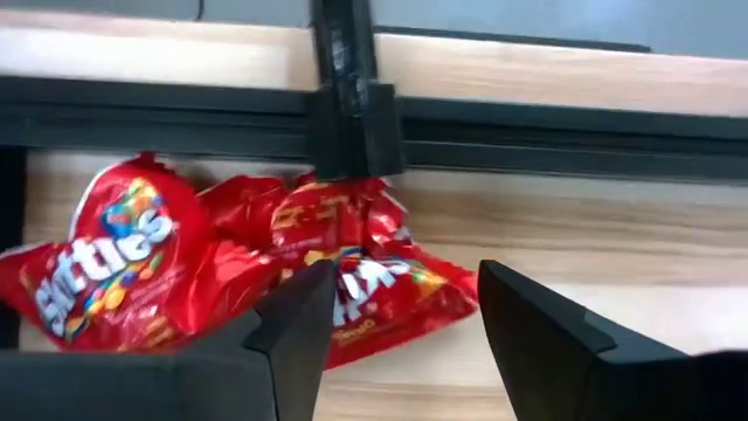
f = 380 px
<question>Please report the distance between the lens and the black frame rail at (x=350, y=117). Measure in mm. Roughly is fine. Number only.</question>
<answer>98</answer>
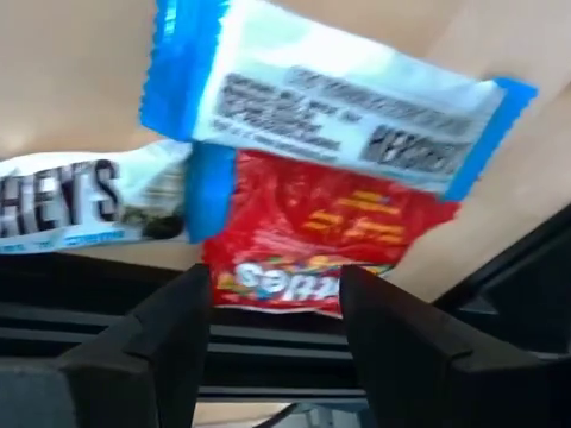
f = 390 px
<question>Please report the distance between the lens and the red candy packet at (x=320, y=243). Measure in mm. Roughly is fine. Number only.</question>
<answer>109</answer>
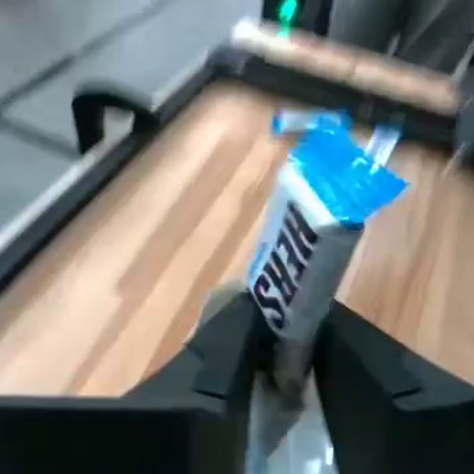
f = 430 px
<question>Please report the distance between the lens and the blue-and-white wrapped candy packet at (x=311, y=244). Measure in mm. Roughly is fine. Number only.</question>
<answer>77</answer>
